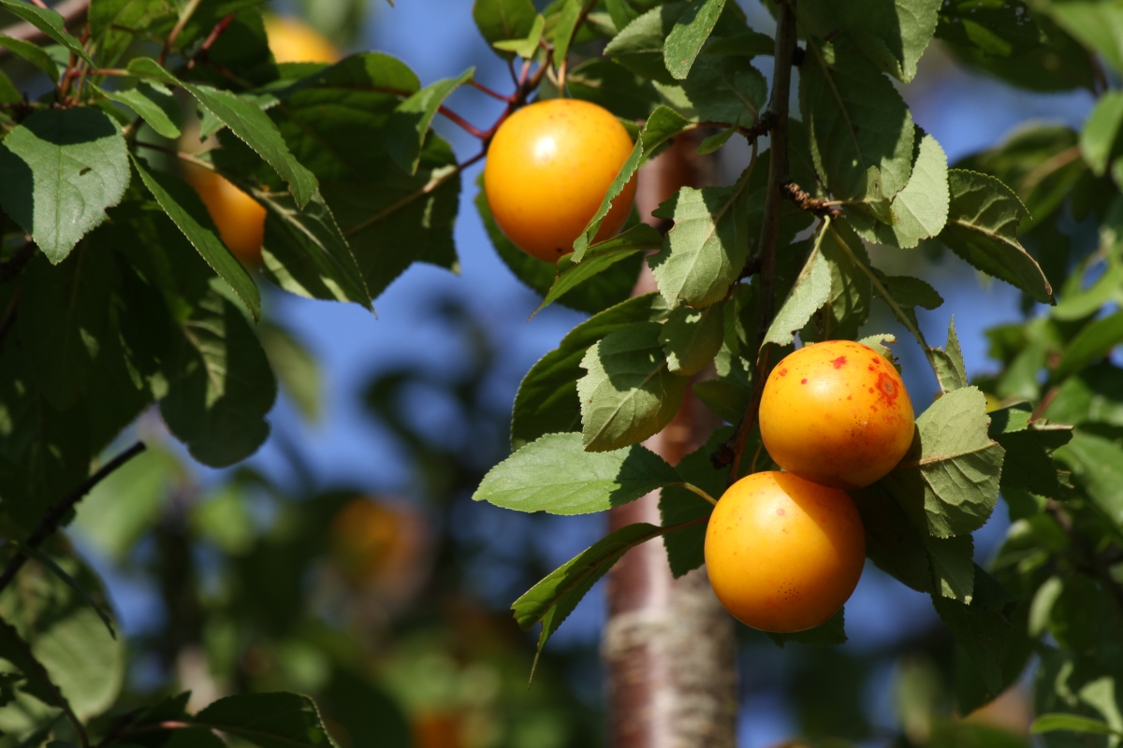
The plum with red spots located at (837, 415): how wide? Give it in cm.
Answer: 3
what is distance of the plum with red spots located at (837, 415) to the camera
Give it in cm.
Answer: 33
